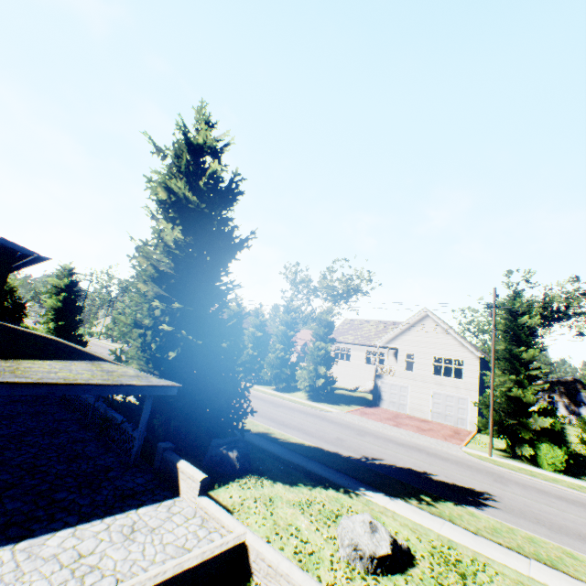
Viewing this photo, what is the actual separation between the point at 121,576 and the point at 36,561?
1.72 meters

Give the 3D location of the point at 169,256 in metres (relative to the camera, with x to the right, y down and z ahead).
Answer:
(-5.34, -1.57, 12.70)

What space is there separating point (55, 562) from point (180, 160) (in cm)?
1238

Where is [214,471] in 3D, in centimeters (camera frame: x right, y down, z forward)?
(-298, 678, 1115)

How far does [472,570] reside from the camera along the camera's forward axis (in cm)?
775

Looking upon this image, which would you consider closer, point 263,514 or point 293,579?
point 293,579

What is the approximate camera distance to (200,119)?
515 inches

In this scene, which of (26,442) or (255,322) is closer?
(26,442)

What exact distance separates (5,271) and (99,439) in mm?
7622

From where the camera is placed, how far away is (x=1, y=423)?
12.3m

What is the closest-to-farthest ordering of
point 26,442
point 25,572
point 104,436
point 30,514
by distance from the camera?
point 25,572, point 30,514, point 26,442, point 104,436

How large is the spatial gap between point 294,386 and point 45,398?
25.7m

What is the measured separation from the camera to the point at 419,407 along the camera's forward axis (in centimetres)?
2991

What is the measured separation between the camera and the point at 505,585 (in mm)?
7441

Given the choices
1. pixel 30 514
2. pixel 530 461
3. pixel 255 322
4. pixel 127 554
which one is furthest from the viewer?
pixel 255 322

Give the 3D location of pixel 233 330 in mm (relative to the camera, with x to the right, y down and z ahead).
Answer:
(-2849, 1833, 14133)

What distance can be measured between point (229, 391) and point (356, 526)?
7005 millimetres

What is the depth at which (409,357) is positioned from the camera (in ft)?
115

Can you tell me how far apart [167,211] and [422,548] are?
15.1 m

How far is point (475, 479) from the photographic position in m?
15.1

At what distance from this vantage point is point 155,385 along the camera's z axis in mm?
10375

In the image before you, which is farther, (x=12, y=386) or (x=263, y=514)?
(x=263, y=514)

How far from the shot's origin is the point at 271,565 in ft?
21.5
